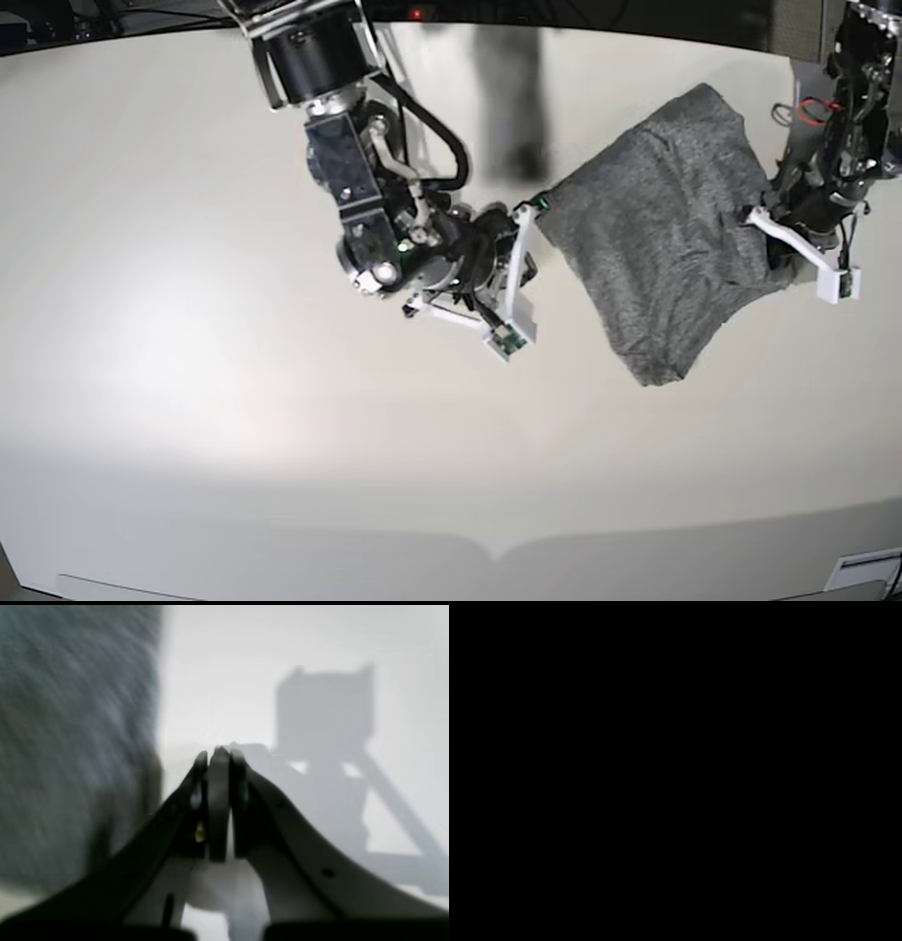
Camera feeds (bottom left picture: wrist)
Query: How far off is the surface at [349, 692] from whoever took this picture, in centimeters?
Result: 10.0 centimeters
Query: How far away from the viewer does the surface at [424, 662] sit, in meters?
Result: 0.095 meters
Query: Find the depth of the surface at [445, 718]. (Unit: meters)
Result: 0.094 meters
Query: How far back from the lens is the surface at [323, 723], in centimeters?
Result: 10.2 centimeters
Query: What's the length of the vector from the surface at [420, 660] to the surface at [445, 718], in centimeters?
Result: 2.4 centimeters
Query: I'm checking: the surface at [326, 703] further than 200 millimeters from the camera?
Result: no
